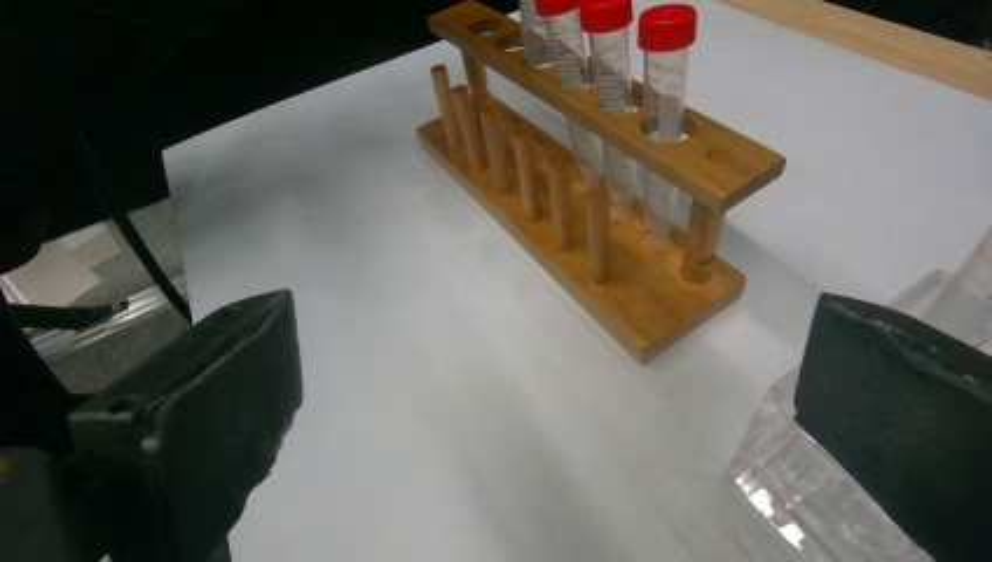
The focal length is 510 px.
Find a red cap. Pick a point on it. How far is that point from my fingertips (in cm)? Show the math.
Where the fingertips would meet: at (535, 310), depth: about 11.2 cm
Red cap: at (665, 24), depth: about 18.4 cm
Forward = object depth - fingertip depth = 18.4 - 11.2 = 7.2 cm
Right of the fingertips: about 5.3 cm
Down from the fingertips: about -9.9 cm
Distance = sqrt(forward^2 + right^2 + down^2) = sqrt(7.2^2 + 5.3^2 + (-9.9)^2) = 13.3 cm
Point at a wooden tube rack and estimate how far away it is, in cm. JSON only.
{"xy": [649, 289], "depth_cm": 25.2}
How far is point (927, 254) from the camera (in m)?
0.259
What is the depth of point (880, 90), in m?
0.349
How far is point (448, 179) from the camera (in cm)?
35.8
